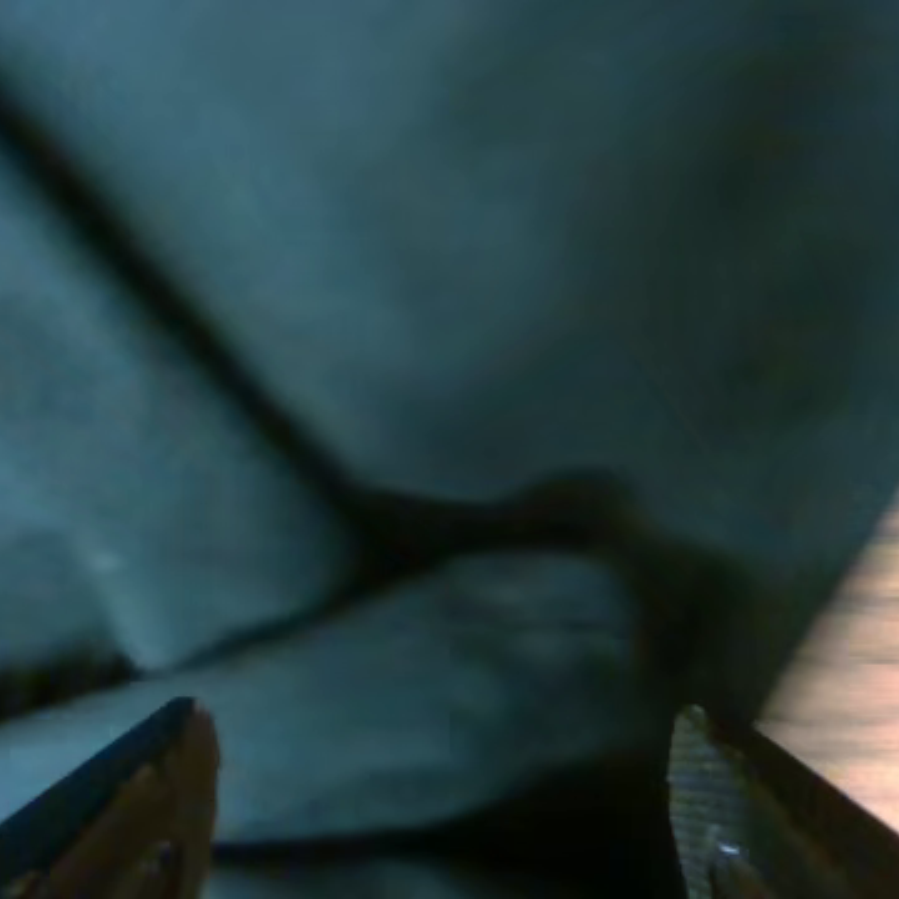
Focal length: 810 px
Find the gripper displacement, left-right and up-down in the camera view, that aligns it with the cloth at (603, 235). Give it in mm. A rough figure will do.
right 23, up 50
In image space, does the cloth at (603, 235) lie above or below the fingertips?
above
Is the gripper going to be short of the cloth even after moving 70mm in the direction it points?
nope
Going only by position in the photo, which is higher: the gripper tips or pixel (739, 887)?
the gripper tips
